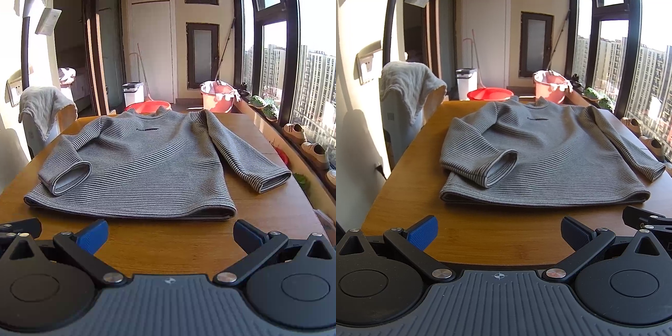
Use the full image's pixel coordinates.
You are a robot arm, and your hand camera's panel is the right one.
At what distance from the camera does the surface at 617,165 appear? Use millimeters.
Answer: Maybe 328 mm.
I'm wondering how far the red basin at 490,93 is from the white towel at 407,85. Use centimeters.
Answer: Around 111.1 cm, point to point.
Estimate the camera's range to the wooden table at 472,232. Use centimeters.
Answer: About 22.0 cm from the camera.
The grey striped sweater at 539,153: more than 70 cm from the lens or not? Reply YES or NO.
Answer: NO
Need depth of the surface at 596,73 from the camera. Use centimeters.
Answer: Roughly 167.4 cm from the viewpoint.
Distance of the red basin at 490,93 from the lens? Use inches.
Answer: About 56.9 in.
